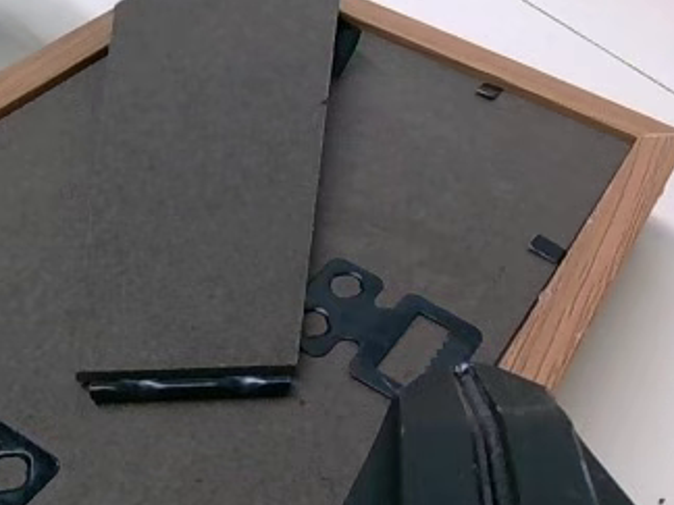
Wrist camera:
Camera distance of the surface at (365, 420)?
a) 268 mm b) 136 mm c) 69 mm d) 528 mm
b

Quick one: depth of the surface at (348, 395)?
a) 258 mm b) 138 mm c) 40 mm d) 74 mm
b

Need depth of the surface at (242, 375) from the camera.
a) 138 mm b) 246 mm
a

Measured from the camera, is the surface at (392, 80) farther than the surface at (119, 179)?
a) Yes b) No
a

